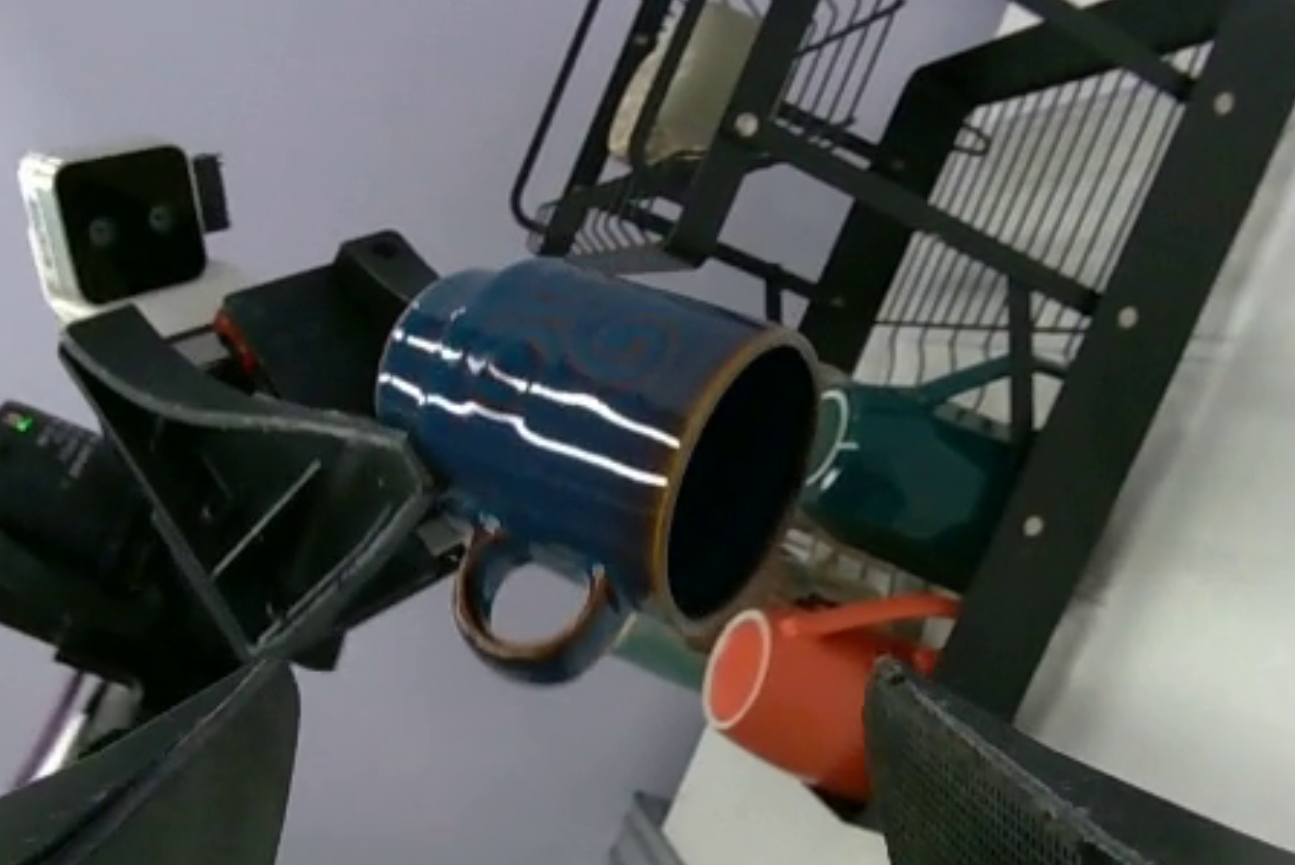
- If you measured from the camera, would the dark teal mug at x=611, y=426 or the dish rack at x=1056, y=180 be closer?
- The dark teal mug.
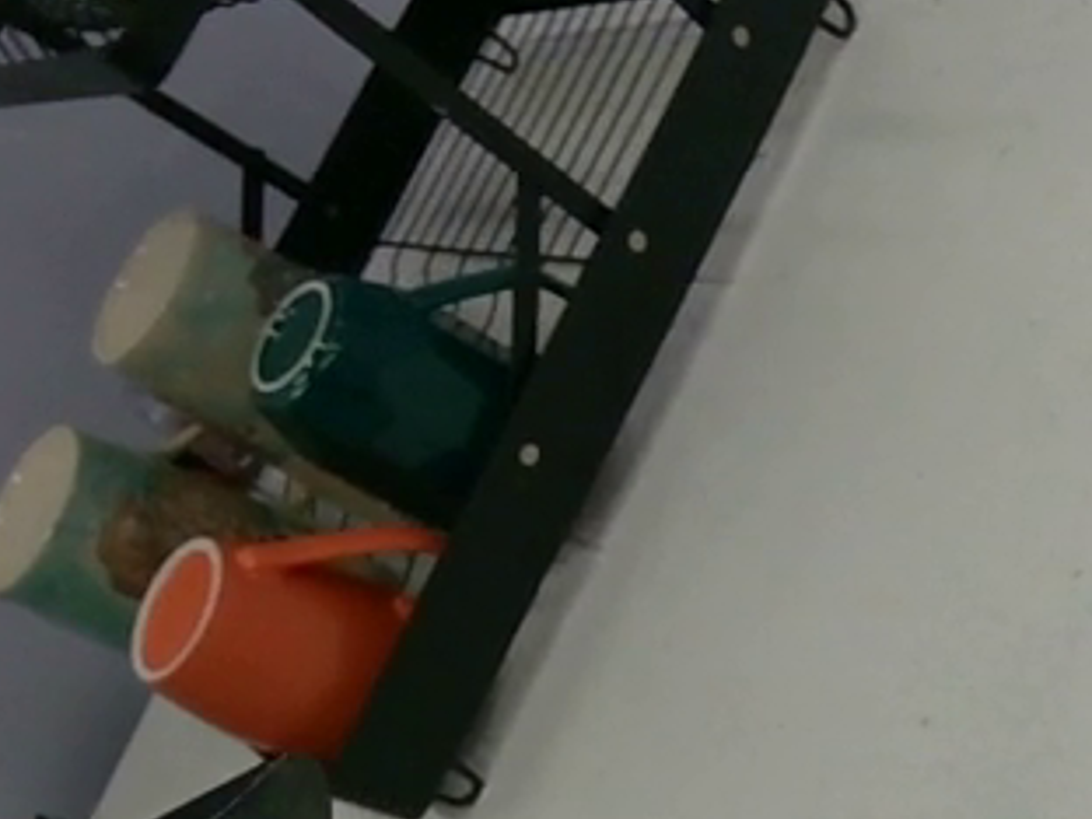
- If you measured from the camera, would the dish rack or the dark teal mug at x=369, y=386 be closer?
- The dark teal mug.
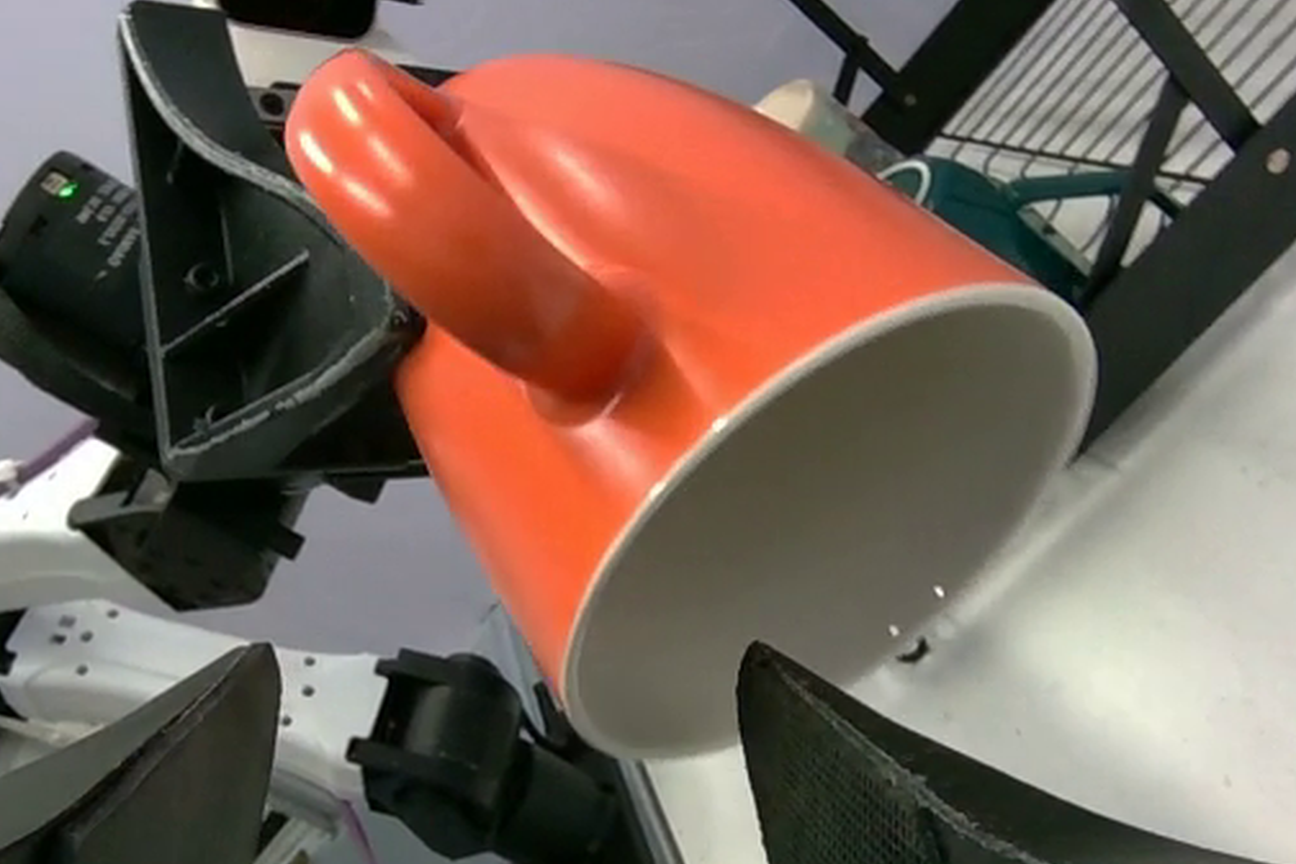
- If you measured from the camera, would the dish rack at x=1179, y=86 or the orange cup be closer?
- The orange cup.
